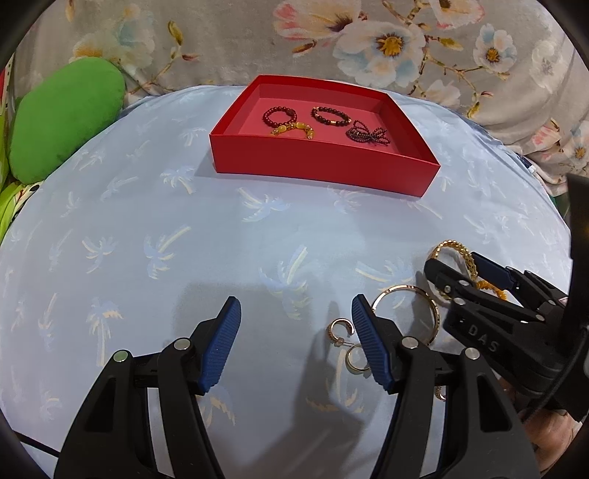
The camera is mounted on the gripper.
the spot at pixel (344, 90) further than 20 cm from cam
Answer yes or no.
Yes.

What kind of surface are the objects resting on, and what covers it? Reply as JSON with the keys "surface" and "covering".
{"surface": "bed or similar flat surface", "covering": "light blue patterned cloth"}

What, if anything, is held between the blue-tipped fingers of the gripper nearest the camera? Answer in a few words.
Nothing, it's open and empty

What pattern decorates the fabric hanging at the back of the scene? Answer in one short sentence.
It has large flowers printed on a pale background.

